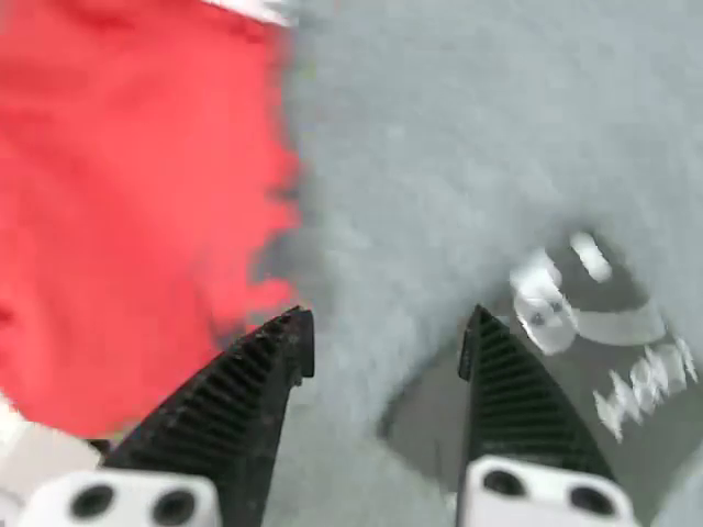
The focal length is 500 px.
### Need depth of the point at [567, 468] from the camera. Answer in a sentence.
Seen from the camera, the point at [567, 468] lies at a depth of 3.2 inches.

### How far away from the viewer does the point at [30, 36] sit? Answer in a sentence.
Relative to the camera, the point at [30, 36] sits at a depth of 7.9 inches.

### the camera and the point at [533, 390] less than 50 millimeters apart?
no

